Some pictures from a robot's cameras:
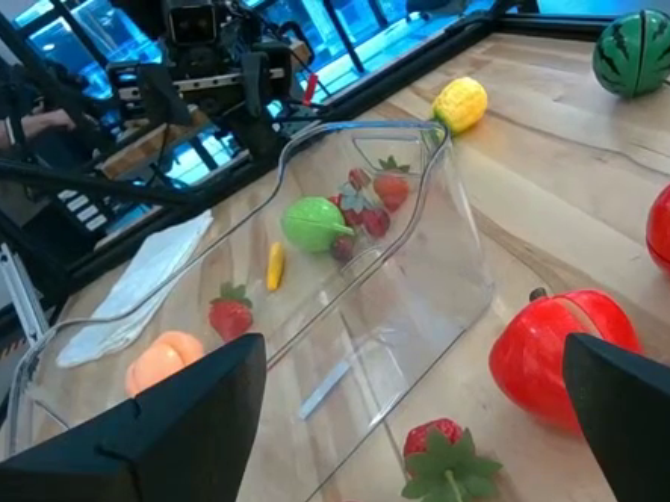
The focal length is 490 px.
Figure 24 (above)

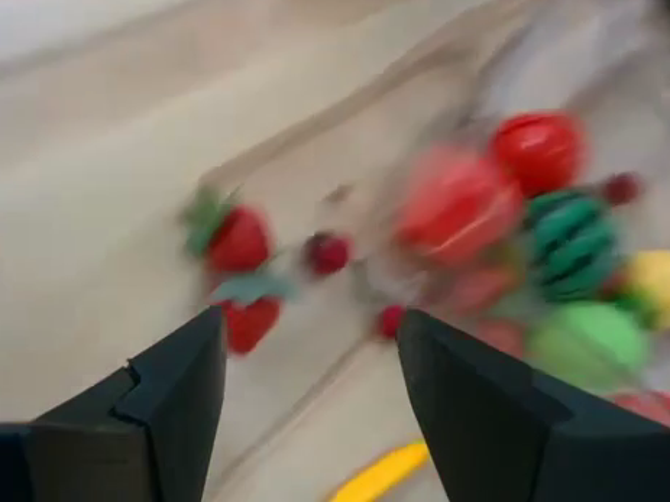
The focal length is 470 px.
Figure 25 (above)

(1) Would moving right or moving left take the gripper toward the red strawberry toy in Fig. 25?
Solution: Left.
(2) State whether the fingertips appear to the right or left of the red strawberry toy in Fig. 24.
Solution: Right.
